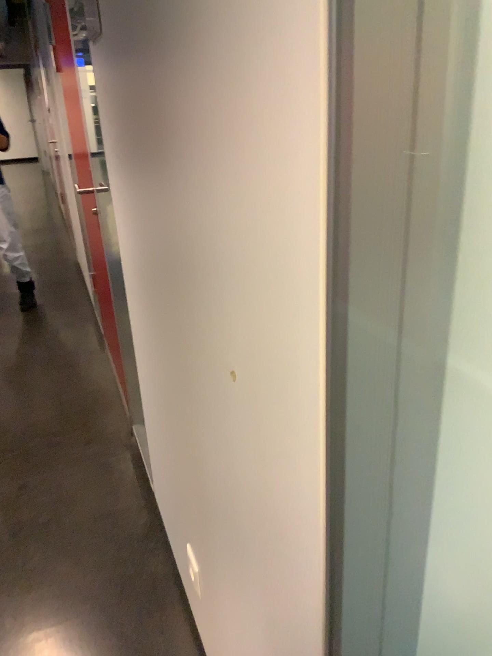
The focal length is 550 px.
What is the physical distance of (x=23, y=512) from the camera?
78.3 inches

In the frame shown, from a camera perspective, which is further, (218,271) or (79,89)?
(79,89)

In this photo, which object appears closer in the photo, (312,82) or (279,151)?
(312,82)

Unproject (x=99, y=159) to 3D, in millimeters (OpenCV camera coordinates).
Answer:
(-514, -574, 1945)

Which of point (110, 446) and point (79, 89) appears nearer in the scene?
point (79, 89)

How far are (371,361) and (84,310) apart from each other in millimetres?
3702

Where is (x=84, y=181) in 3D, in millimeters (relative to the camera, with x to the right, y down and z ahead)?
(-585, -507, 2000)

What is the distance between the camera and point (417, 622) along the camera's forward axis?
50 cm

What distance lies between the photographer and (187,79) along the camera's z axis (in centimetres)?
61

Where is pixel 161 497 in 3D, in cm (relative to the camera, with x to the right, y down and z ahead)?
(-24, 52, 160)

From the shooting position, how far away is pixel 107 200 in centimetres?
213

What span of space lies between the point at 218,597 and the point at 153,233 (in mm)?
691

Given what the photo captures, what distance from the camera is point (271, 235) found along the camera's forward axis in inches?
17.8

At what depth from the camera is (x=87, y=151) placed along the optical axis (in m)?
1.92

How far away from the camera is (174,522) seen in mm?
1486

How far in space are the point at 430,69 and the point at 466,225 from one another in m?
0.11

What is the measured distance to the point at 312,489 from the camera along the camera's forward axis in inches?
18.0

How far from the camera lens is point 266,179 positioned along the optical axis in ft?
1.45

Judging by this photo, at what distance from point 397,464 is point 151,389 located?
0.98 m

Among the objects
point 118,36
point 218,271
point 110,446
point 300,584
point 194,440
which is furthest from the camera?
point 110,446

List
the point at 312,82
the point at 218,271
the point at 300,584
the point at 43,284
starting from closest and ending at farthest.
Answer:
the point at 312,82, the point at 300,584, the point at 218,271, the point at 43,284

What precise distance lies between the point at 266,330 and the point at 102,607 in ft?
4.72

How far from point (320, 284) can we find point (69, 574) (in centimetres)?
168
